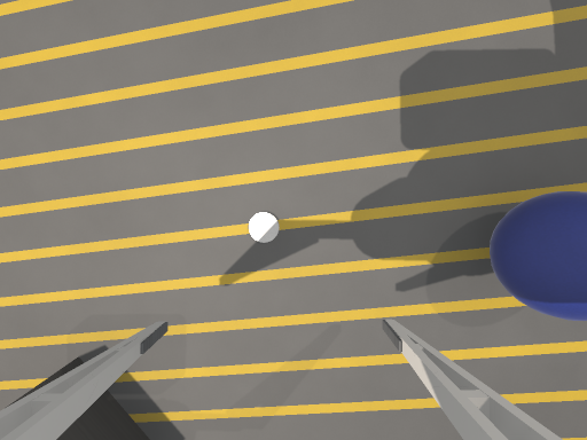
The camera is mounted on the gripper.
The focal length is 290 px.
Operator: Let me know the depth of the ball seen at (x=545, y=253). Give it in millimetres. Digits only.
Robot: 116
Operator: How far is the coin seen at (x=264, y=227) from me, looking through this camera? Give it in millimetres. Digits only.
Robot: 170
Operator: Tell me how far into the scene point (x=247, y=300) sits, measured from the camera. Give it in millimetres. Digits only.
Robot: 179
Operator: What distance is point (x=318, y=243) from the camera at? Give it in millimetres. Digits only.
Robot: 171
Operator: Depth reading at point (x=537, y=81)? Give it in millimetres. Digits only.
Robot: 151
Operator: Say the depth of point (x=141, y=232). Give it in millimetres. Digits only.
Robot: 180
